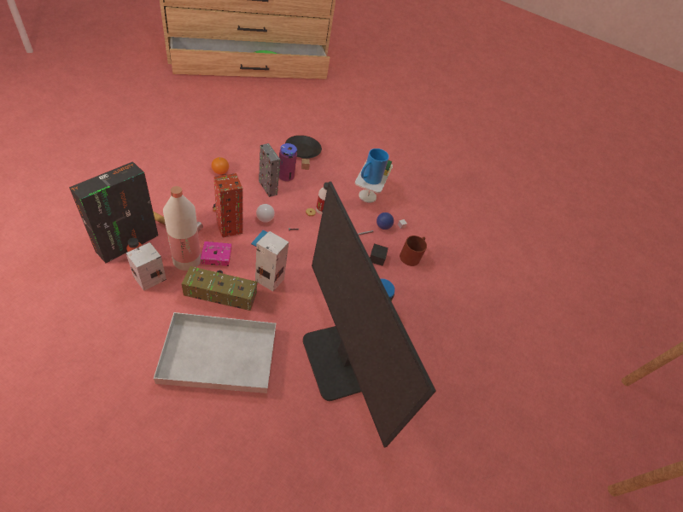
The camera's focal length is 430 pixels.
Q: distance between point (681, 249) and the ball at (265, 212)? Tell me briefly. approx 6.0 ft
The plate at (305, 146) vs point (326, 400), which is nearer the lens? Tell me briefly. Closer: point (326, 400)
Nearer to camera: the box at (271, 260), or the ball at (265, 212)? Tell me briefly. Closer: the box
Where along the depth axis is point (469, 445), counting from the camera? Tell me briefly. Around 3.9 ft.
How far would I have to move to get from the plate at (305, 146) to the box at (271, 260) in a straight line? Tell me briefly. About 2.6 ft apart.
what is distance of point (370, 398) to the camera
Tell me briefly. 3.6 ft from the camera.
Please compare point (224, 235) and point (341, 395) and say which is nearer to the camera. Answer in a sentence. I'd say point (341, 395).
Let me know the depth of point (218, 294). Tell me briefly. Somewhere near 4.3 ft.
